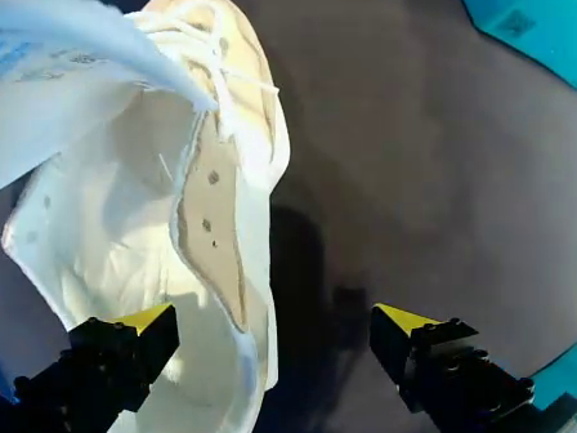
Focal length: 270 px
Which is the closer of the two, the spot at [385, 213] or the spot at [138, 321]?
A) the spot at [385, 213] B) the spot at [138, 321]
B

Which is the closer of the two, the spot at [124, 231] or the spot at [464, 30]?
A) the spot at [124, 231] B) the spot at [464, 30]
A

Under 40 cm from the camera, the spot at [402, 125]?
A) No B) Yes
B

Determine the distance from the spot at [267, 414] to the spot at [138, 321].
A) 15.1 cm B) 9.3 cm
A

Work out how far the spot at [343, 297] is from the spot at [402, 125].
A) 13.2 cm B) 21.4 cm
A

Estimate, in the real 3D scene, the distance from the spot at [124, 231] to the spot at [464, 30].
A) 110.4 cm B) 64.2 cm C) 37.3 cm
C

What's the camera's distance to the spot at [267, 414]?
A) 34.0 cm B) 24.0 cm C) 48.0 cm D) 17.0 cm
D

